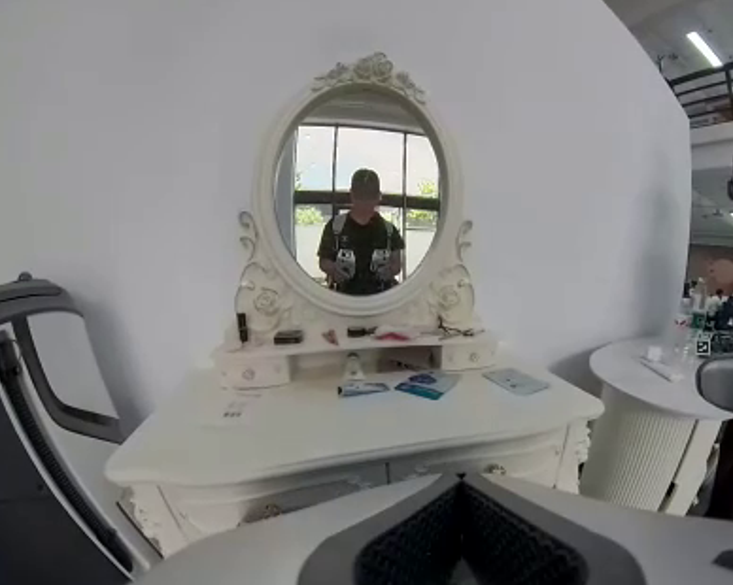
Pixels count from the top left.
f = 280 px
Q: Tell me the distance from the viewpoint to the table at [350, 436]. No need to be exact. Tell me briefly.
A: 18 in.
Q: Please tell me the depth of the point at [698, 146] as seen from the camera. No need to be exact. Tell me briefly.
A: 66 in.
Q: Please tell me the depth of the point at [656, 285] as seen from the camera. No need to be exact. Tell me briefly.
A: 36 in, roughly.
Q: The point at [558, 344] or the point at [427, 419], which one's closer? Answer in a sentence.
A: I'd say the point at [427, 419].
Q: How much farther off is the point at [344, 167] than the point at [369, 402]? No need to be exact. Answer in a sentence.
A: My estimate is 8 in.
Q: Looking at this photo, what's the depth of the point at [509, 183]? No need to be exact. Answer in a sentence.
A: The point at [509, 183] sits about 31 in away.
